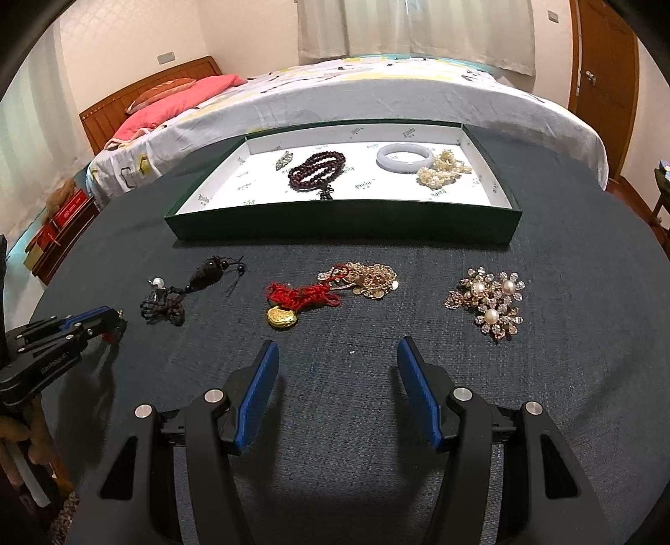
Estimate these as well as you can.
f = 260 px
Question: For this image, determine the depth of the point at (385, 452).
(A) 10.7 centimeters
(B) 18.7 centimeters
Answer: (A) 10.7 centimeters

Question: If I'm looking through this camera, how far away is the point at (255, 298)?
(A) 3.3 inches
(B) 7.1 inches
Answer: (B) 7.1 inches

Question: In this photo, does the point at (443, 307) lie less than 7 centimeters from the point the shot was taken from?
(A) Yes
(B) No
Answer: (B) No

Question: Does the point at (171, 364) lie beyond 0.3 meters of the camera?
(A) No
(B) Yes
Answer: (A) No

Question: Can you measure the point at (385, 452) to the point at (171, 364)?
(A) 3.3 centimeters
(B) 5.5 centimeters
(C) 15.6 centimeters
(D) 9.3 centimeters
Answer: (C) 15.6 centimeters

